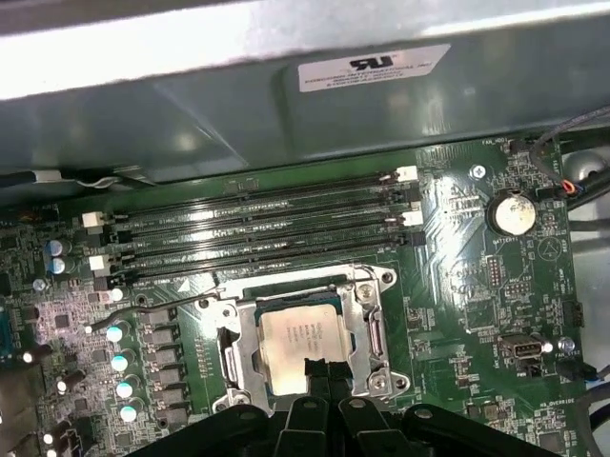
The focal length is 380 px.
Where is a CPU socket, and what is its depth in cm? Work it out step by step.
Position in the image: (276, 321)
Endpoints: (219, 350), (384, 329)
Apparent size = sqrt((384 - 219)^2 + (350 - 329)^2) = 166 px
True size ≈ 8.3 cm
Depth = focal length * true size / apparent size = 380 * 8.3 / 166 = 19.0 cm
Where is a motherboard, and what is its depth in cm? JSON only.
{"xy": [168, 305], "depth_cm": 19.3}
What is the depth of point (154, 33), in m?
0.067
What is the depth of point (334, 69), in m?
0.079
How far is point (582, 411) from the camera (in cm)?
18.6
